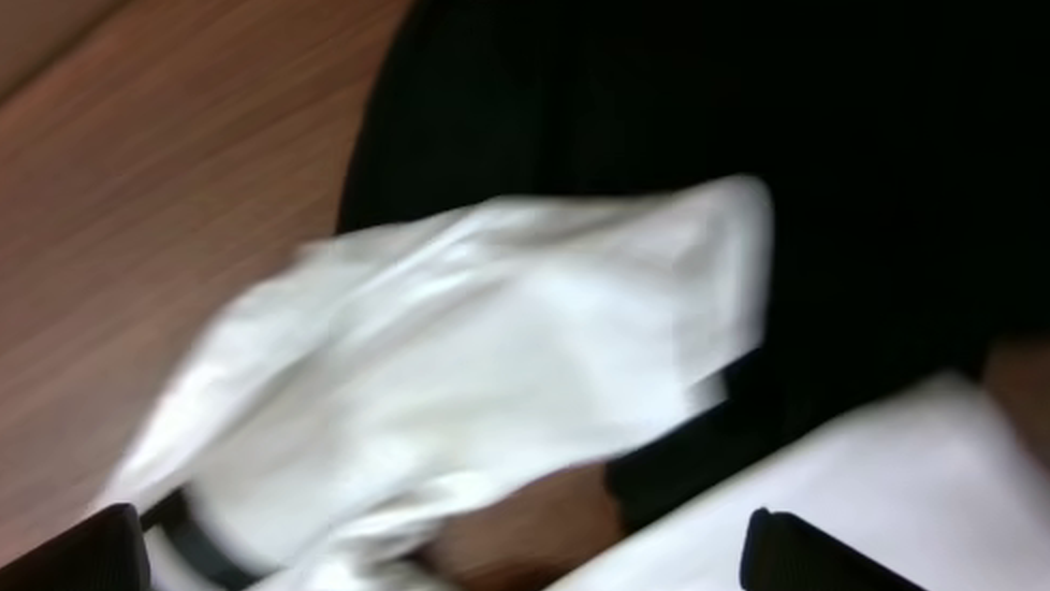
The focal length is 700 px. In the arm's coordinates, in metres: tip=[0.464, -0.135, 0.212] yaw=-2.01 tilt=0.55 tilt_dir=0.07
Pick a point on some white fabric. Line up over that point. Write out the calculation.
White fabric: at (477, 344)
Where the gripper would land: (600, 390)
Offset right in the picture: about -0.051 m
Offset up in the picture: about 0.018 m
Picture right, in the arm's axes = (cos(yaw), sin(yaw)) = (cos(-2.01), sin(-2.01)) = (-0.425, -0.905)
Picture up, in the arm's axes = (-sin(yaw), cos(yaw)) = (0.905, -0.425)
Move = offset right * picture right + offset up * picture up = -0.051 * (-0.425, -0.905) + 0.018 * (0.905, -0.425) = (0.038, 0.039) m
Target = tip + move = (0.464, -0.135) + (0.038, 0.039) = (0.502, -0.096) m
Length of the move = sqrt(0.038^2 + 0.039^2) = 0.054 m
Lined up before moving (within 0.02 m)? 0.054 >= 0.02, so no
